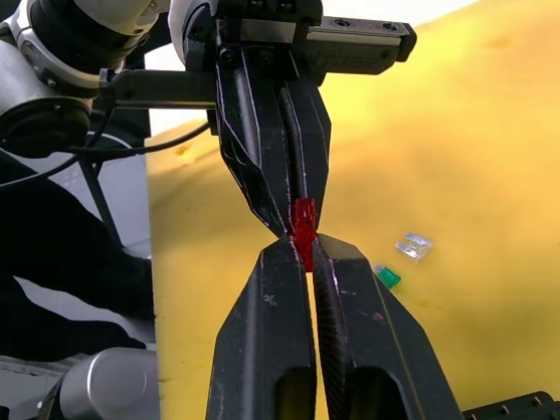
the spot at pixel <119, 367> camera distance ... 0.386m.
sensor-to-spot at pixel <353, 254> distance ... 0.082m.
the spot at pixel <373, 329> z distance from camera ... 0.063m.
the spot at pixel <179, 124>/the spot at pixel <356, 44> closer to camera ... The spot at pixel <356, 44>.
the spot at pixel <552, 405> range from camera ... 0.172m.
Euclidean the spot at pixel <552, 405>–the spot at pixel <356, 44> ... 0.177m.
